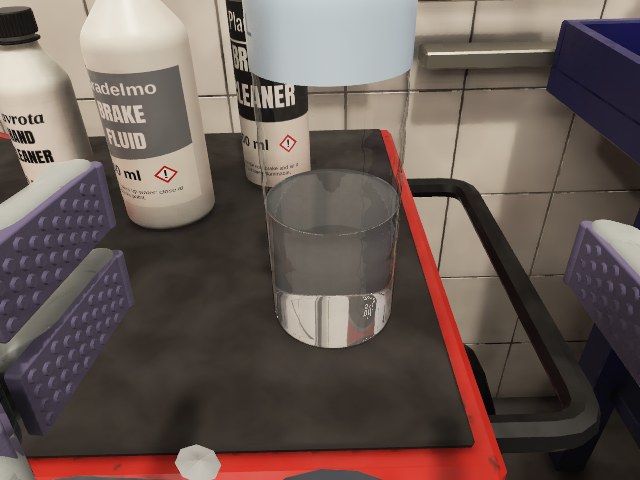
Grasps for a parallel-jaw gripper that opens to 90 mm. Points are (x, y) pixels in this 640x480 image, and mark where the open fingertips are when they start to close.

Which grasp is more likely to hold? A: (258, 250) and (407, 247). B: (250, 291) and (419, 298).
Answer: A

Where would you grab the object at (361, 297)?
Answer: [[260, 242], [405, 241]]

